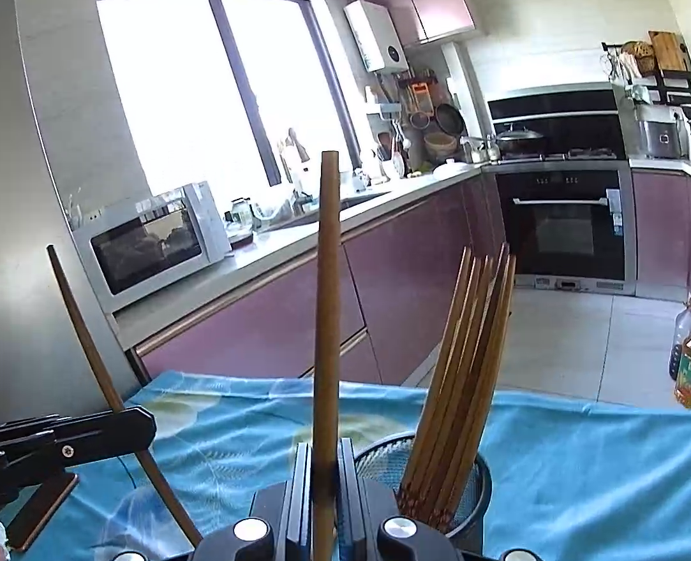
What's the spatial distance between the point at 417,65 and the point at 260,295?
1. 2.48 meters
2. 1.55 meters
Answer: 1.
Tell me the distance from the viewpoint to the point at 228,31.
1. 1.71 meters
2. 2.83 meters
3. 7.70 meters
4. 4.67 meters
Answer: 1.
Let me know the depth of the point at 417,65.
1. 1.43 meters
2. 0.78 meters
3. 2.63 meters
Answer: 3.
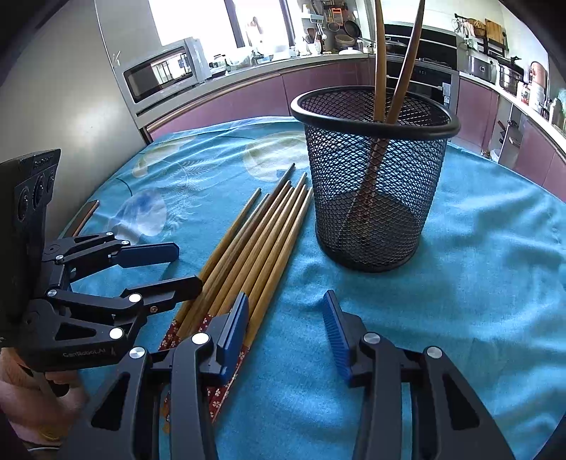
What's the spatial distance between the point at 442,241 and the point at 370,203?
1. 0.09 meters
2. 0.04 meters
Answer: 1.
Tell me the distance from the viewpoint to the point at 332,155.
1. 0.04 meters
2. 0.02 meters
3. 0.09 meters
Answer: 3.
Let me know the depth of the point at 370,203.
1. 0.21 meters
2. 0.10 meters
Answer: 2.
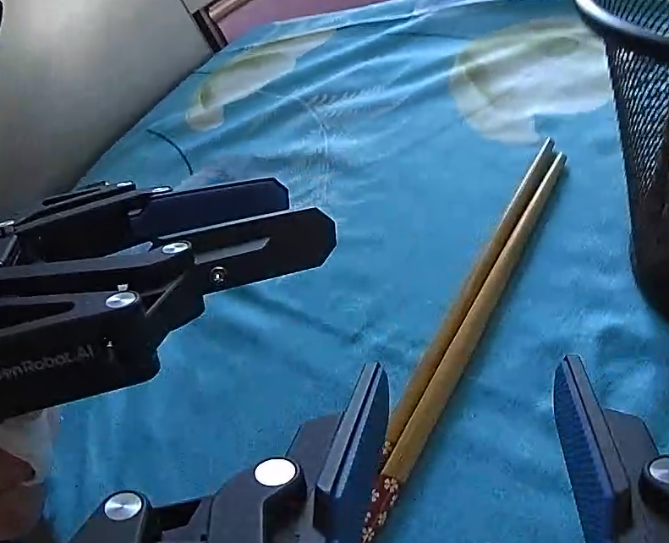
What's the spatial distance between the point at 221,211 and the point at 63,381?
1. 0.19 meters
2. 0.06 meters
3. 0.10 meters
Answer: 3.
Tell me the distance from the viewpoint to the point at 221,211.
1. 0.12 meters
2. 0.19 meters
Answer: 2.
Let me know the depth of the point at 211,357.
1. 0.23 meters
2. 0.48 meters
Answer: 1.
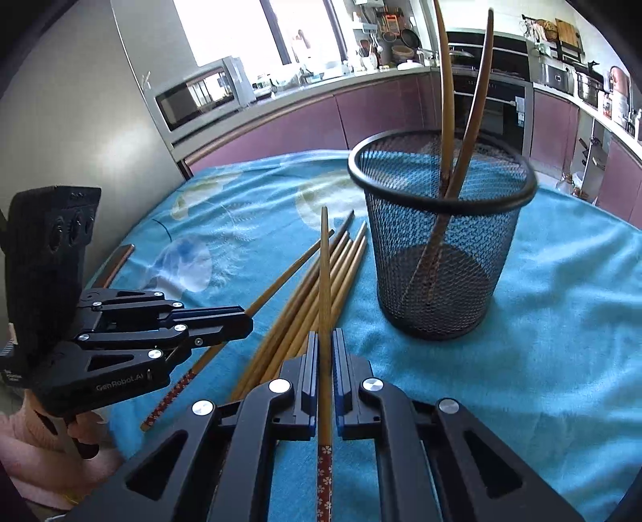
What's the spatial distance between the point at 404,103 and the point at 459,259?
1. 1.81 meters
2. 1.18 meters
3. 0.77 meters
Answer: 1.
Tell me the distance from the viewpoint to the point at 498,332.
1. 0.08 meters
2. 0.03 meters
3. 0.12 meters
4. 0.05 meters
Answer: 3.
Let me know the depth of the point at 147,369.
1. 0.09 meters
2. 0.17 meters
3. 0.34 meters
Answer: 1.
